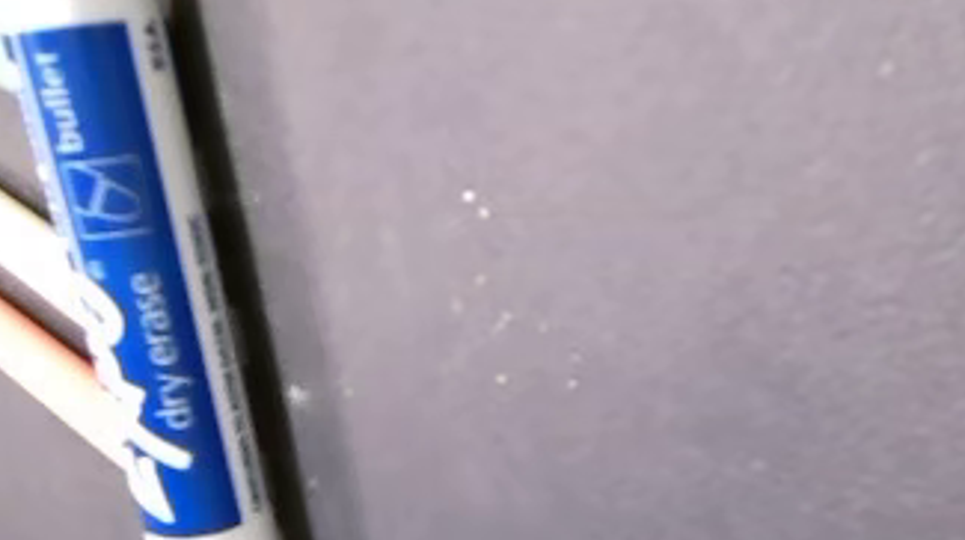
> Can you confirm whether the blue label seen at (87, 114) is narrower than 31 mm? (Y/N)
Y
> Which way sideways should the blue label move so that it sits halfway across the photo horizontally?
right
